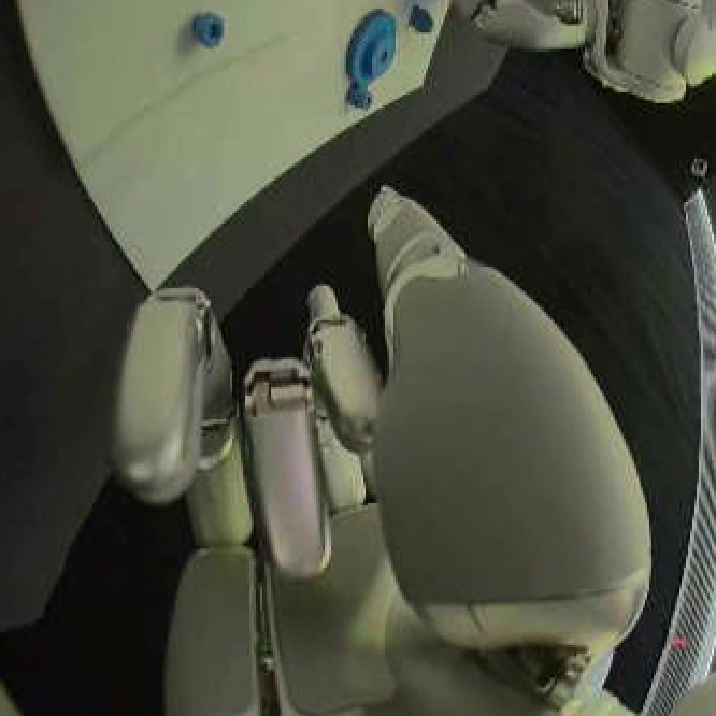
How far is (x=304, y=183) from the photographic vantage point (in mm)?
302

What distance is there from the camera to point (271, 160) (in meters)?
0.23

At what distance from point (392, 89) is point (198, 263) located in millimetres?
274

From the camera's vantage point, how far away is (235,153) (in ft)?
0.62

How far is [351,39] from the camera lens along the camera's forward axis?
0.19 metres

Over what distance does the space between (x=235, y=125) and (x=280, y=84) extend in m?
0.04

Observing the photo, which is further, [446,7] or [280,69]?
[446,7]

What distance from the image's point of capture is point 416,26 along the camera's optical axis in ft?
0.72

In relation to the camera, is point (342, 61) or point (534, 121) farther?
point (534, 121)

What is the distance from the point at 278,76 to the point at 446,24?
0.884 ft

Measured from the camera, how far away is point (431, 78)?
0.35 metres

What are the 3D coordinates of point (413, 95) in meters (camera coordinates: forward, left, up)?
(0.350, -0.071, 0.309)

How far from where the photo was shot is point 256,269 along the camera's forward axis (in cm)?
33.3

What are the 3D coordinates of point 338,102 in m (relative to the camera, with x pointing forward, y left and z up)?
(0.243, 0.027, 0.200)

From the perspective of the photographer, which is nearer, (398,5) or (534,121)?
(398,5)

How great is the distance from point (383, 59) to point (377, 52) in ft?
0.05

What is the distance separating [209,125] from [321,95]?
0.11 meters

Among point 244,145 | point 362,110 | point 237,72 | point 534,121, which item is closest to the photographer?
point 237,72

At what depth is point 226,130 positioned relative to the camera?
0.17 meters

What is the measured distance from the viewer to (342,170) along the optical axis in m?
0.35

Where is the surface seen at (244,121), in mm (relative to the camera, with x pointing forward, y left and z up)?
(175, 88, 132)

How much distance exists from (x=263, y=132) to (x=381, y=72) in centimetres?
12.5

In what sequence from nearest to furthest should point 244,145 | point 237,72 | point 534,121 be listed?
point 237,72, point 244,145, point 534,121
